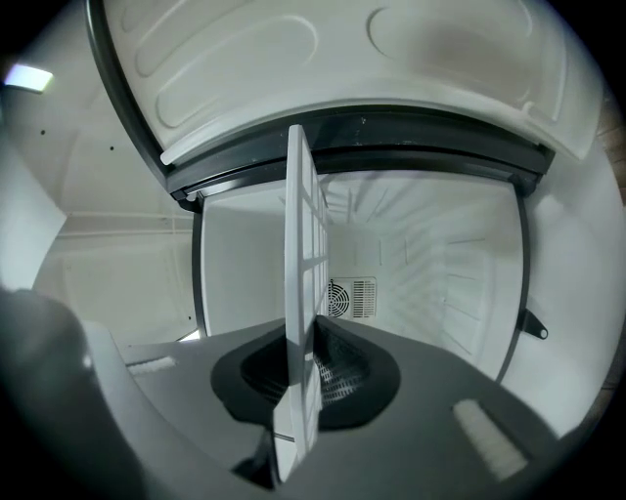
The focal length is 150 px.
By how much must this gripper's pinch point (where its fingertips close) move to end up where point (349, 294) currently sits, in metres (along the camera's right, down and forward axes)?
(0.089, 0.051, 0.207)

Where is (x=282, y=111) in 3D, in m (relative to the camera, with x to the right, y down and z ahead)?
(-0.019, -0.086, 0.073)

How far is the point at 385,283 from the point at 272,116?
0.334 m

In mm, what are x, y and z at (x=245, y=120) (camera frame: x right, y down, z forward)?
(-46, -87, 78)

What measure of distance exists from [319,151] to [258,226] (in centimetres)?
20.4

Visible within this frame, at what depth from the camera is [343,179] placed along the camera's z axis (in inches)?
5.32

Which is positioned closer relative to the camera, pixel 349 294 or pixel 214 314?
pixel 214 314

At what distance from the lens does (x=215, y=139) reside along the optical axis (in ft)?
0.289

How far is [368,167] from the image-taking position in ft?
0.389

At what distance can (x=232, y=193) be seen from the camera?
0.161m

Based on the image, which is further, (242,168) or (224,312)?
(224,312)

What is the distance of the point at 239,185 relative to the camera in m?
0.149

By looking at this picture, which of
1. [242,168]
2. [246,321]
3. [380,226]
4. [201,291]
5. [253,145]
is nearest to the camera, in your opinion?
[253,145]

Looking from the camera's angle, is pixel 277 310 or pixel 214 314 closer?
pixel 214 314

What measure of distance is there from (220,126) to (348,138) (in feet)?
0.311

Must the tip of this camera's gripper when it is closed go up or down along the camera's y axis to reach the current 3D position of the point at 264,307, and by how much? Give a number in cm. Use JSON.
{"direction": "down", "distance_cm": 7.5}

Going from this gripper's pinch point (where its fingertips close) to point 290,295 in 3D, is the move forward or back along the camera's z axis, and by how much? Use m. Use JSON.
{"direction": "back", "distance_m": 0.029}

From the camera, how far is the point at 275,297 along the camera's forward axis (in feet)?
1.123

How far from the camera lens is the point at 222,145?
94 millimetres

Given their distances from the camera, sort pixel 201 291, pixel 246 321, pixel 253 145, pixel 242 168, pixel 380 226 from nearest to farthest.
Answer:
pixel 253 145
pixel 242 168
pixel 201 291
pixel 246 321
pixel 380 226

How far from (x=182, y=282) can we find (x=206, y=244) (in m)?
2.681

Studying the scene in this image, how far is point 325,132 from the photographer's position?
8.7cm

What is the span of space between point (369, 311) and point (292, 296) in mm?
290

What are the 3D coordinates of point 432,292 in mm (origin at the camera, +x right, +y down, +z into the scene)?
(268, 101, 268)

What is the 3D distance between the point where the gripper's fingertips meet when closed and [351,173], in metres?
0.132

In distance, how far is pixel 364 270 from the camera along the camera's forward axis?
0.310m

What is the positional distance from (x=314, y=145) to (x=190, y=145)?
10.8 centimetres
